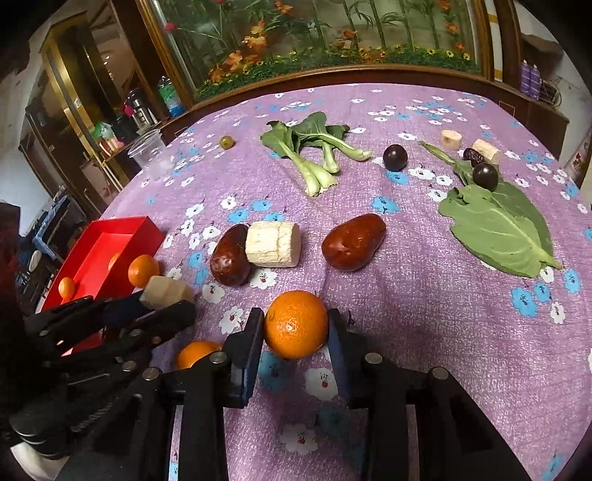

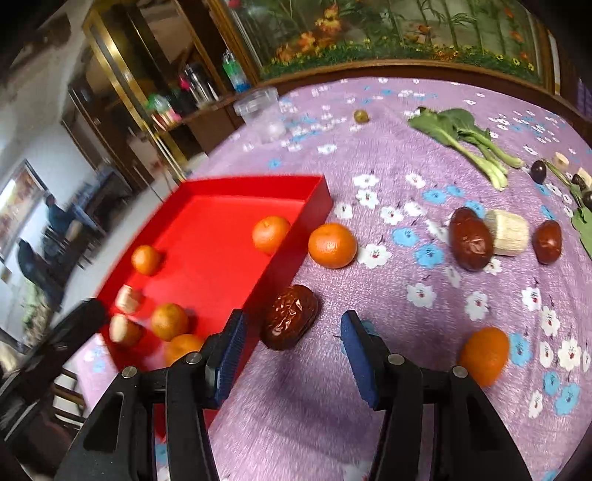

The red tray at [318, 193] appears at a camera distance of 17.8 centimetres.
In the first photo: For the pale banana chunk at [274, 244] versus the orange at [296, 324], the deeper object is the pale banana chunk.
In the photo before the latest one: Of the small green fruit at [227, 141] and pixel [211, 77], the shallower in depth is the small green fruit at [227, 141].
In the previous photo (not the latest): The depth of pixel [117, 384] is 5.9 centimetres.
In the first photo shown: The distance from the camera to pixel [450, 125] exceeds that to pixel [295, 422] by 14.3 centimetres.
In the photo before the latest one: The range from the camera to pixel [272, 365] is 12.0 centimetres.
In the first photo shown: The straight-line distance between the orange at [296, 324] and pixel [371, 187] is 14.2 centimetres.
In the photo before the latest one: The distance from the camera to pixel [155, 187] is 34.2 centimetres.
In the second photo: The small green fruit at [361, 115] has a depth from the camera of 28.5 centimetres.
